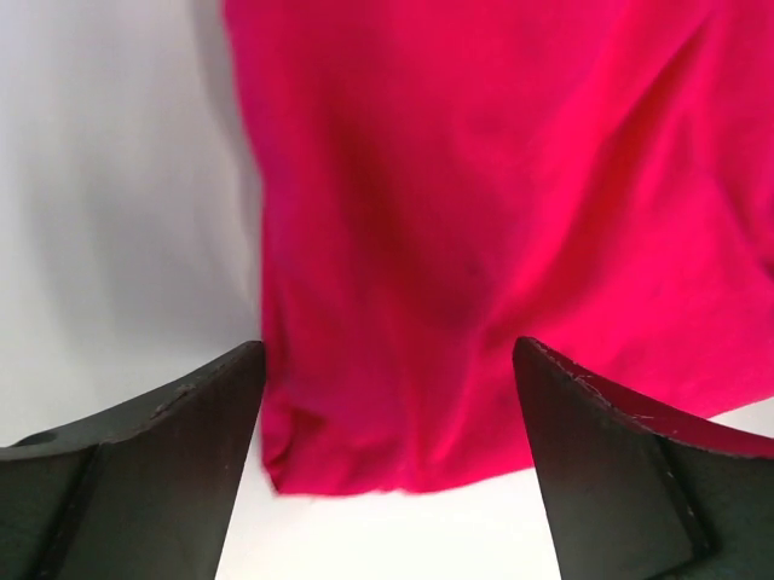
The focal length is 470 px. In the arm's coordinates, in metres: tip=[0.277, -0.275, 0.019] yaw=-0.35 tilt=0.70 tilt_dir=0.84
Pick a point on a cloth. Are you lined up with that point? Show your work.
Cloth: pixel (492, 172)
Going straight down, the gripper lands at: (382, 347)
Offset right in the picture ~ 0.034 m
Offset up in the picture ~ 0.055 m
Picture right, in the arm's axes = (cos(yaw), sin(yaw)) = (cos(-0.35), sin(-0.35)) = (0.939, -0.343)
Picture up, in the arm's axes = (-sin(yaw), cos(yaw)) = (0.343, 0.939)
Move = offset right * picture right + offset up * picture up = 0.034 * (0.939, -0.343) + 0.055 * (0.343, 0.939) = (0.051, 0.040) m
Goal = tip + move = (0.277, -0.275) + (0.051, 0.040) = (0.328, -0.235) m
Length of the move = sqrt(0.051**2 + 0.040**2) = 0.065 m
Lined up (within 0.02 m)? 0.065 >= 0.02, so no
